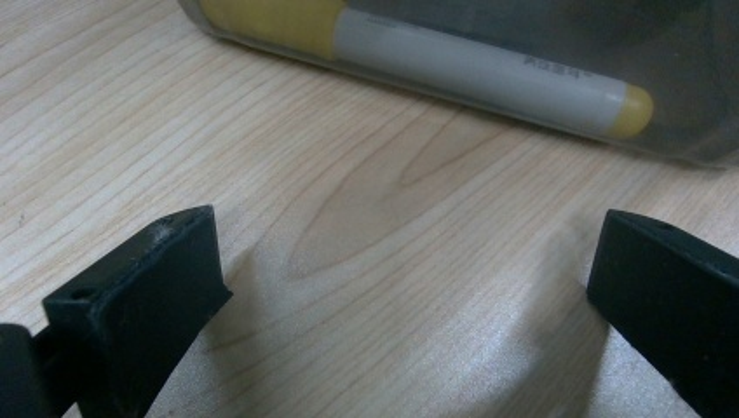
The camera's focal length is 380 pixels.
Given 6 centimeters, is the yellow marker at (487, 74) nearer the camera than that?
No.
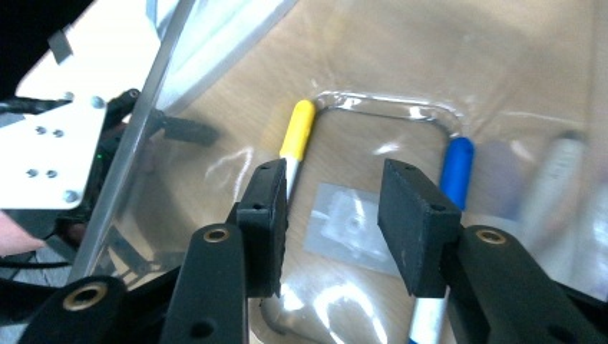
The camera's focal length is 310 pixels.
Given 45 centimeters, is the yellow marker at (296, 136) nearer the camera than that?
Yes.
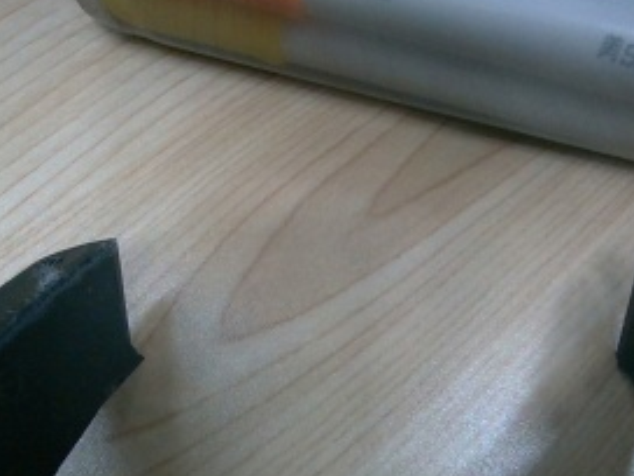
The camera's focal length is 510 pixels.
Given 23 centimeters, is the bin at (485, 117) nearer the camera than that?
Yes.
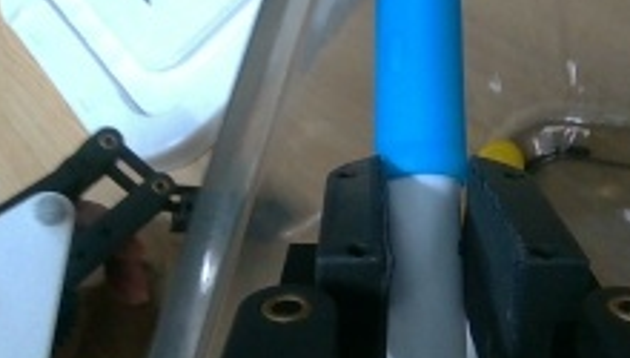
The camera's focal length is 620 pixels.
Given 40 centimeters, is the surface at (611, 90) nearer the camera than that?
Yes.
